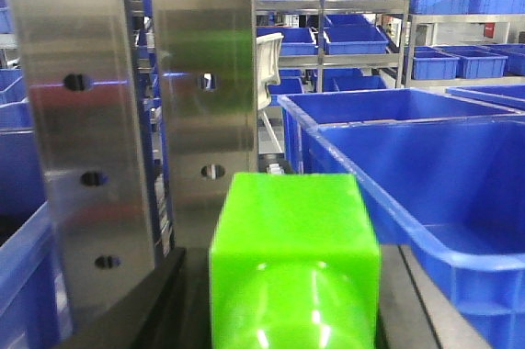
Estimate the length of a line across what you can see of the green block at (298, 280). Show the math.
Physical span ≈ 3.2 cm
Opposite edges: (211, 280), (379, 280)
Span in pixels = 379 - 211 = 168 px
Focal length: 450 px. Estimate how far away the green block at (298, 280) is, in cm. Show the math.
Depth = focal length × physical span / span in pixels = 450 × 3.2 / 168 = 8.6 cm
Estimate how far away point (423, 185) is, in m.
0.66
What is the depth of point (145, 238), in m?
0.24
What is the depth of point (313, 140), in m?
0.58
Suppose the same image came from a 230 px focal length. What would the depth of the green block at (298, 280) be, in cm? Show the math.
Depth = focal length × physical span / span in pixels = 230 × 3.2 / 168 = 4.4 cm
